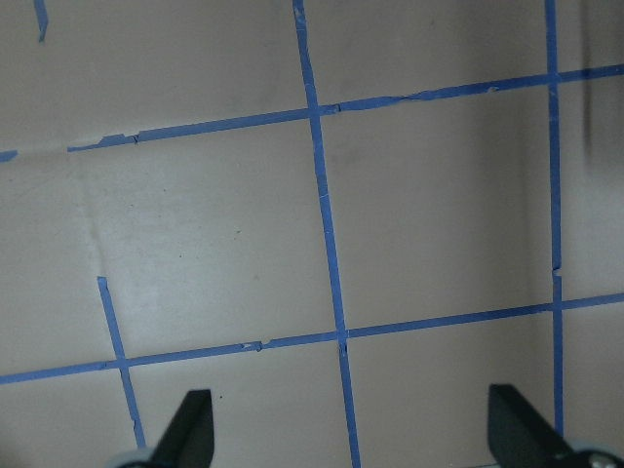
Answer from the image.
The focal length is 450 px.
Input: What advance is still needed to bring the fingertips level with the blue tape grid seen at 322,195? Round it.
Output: Approximately 32cm.
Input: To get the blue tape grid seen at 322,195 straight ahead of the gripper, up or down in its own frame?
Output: Up.
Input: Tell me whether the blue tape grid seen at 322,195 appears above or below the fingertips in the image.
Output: Above.
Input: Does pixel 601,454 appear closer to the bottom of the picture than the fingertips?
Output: Yes.
